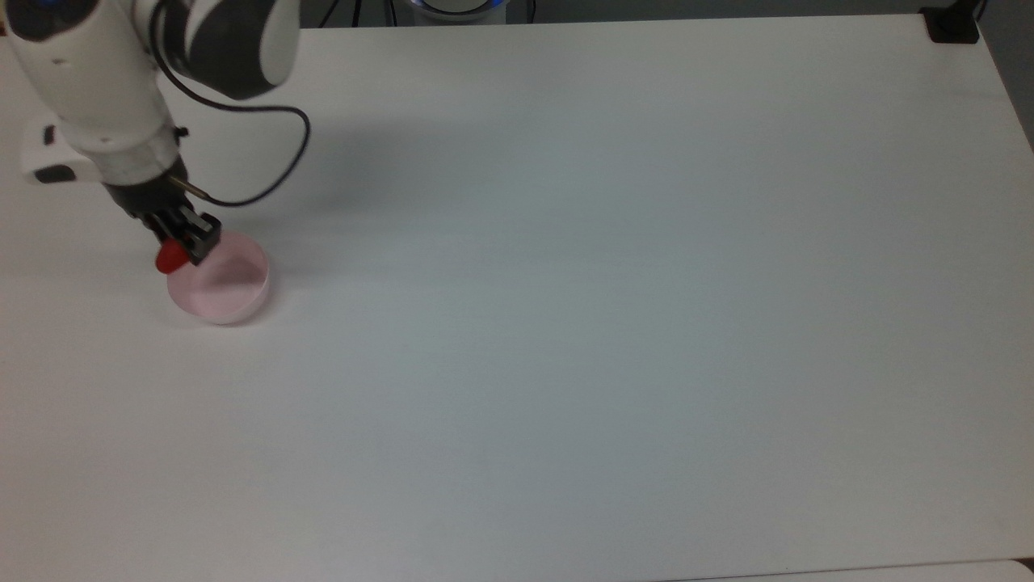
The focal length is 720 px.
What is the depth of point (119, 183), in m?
0.65
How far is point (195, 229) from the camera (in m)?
0.74
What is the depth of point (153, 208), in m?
0.70
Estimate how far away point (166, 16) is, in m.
0.57
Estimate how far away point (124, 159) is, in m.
0.62
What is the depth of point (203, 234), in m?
0.73
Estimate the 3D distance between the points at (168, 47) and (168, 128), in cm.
8.0
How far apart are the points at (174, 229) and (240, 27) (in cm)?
26.9
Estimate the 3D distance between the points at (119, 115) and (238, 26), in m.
0.12
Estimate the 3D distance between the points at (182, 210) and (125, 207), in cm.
5.2
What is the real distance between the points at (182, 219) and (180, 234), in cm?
3.9
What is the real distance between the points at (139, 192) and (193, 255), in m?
0.14
